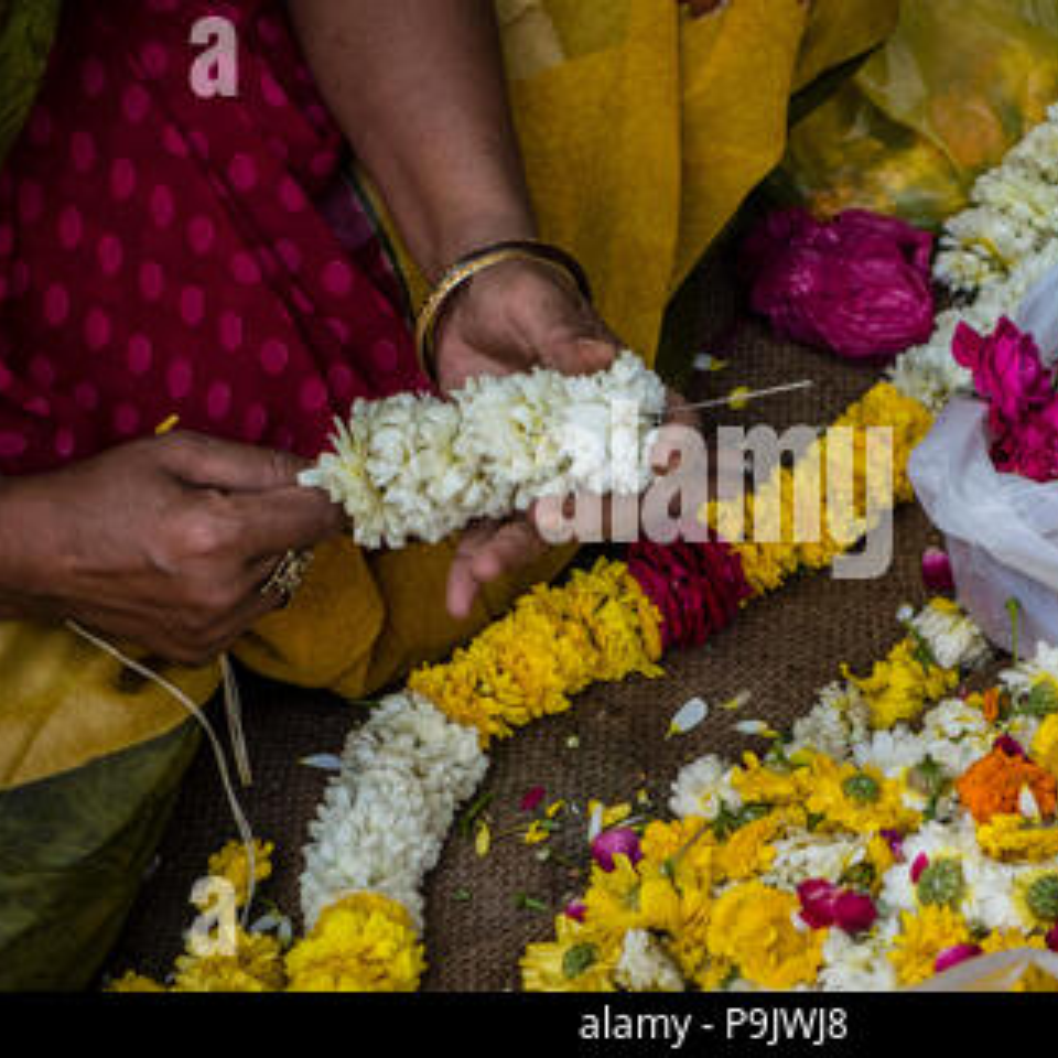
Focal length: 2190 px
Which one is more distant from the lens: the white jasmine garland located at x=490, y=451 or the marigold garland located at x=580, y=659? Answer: The marigold garland
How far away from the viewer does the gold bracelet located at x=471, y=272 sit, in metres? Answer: Roughly 0.996 metres
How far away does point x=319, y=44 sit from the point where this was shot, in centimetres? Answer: Roughly 103.6 centimetres
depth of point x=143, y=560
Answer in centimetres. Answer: Roughly 91.9 centimetres
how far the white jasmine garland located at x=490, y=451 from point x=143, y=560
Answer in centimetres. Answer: Roughly 15.4 centimetres
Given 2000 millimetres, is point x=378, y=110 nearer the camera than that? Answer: Yes
